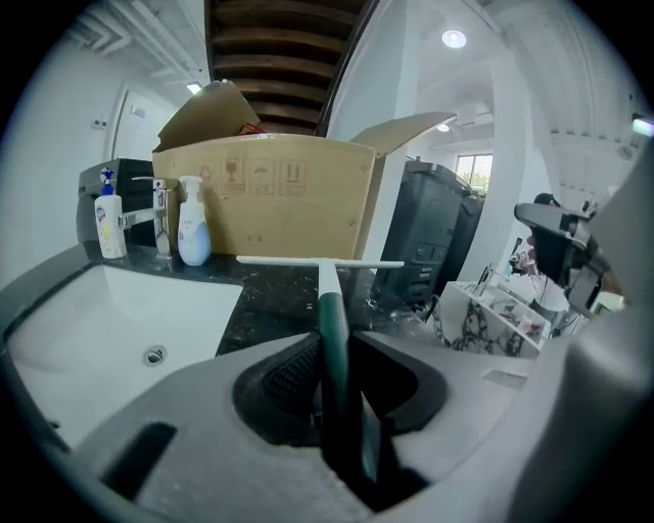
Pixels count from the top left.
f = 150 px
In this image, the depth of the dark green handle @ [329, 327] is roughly 0.108 meters.
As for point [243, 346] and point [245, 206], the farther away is point [245, 206].
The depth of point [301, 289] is 0.264 meters.
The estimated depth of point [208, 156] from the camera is 0.217 meters.
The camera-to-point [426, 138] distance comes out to 3.933 meters.
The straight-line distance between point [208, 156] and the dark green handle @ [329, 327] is 0.359 meters.
